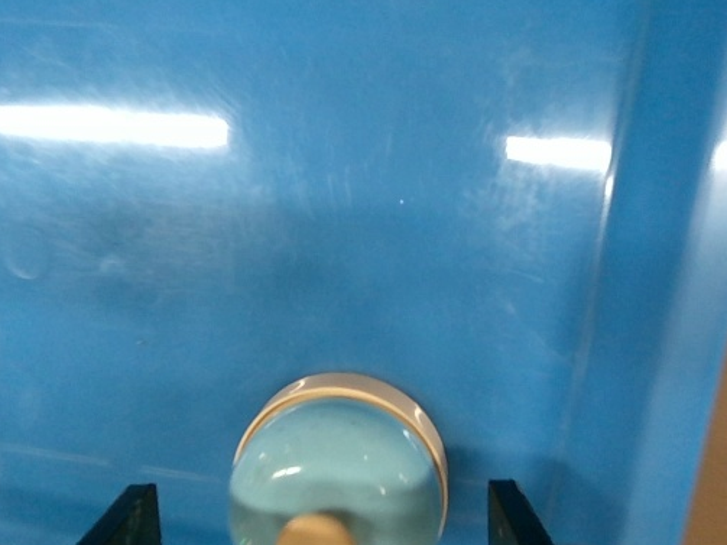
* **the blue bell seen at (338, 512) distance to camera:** 5.3 inches
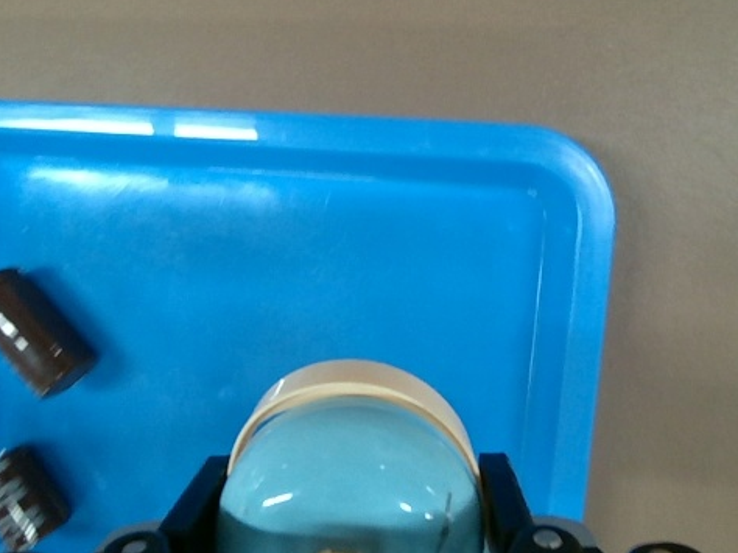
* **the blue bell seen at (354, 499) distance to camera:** 4.6 inches
